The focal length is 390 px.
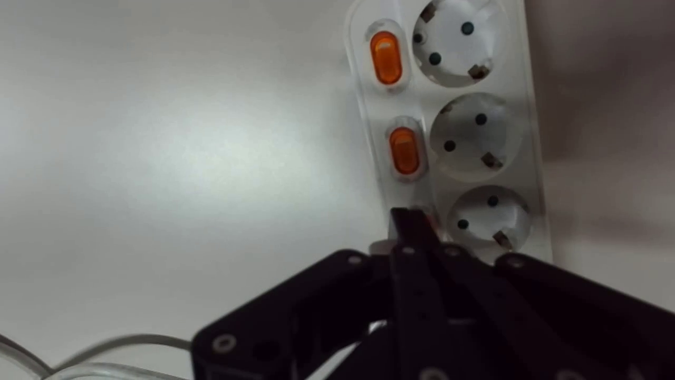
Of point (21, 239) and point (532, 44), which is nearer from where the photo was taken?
point (532, 44)

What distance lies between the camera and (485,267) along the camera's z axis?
0.398 ft

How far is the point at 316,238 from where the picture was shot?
0.792 feet

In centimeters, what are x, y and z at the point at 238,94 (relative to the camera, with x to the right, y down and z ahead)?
(-5.7, -5.4, 21.7)

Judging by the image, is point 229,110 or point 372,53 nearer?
point 372,53

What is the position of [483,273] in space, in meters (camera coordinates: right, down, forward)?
(0.042, 0.024, 0.112)

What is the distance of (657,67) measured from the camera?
0.645 ft

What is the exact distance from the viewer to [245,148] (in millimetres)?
226

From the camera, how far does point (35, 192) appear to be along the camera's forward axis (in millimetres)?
246

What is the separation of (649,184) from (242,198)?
233mm

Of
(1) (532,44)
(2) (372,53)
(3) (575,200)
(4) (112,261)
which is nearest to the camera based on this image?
(2) (372,53)

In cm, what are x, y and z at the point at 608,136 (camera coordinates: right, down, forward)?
(14.5, -3.0, 20.9)

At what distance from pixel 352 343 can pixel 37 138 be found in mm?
233

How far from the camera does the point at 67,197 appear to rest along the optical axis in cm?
24.5

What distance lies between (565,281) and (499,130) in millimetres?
90

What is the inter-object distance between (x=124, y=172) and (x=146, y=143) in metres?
0.025

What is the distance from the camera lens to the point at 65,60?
0.715 feet

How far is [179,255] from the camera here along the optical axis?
25.2 centimetres

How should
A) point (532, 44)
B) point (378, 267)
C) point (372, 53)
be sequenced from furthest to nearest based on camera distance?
point (532, 44) → point (372, 53) → point (378, 267)

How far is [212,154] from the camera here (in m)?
0.229

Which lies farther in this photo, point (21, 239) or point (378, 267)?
point (21, 239)

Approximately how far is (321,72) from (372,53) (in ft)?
0.155

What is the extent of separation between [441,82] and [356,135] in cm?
6.2
